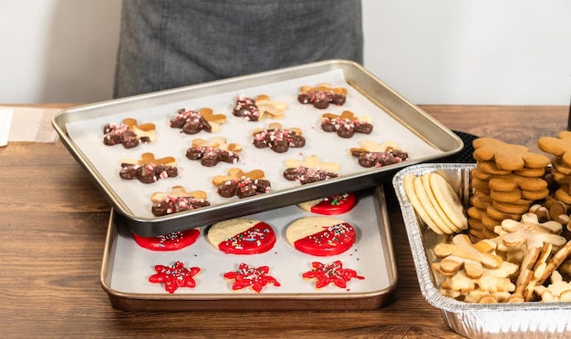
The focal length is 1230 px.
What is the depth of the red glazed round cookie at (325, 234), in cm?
142.0
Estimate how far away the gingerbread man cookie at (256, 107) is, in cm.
169.5
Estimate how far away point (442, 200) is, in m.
1.371
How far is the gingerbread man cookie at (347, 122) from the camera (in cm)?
165.3
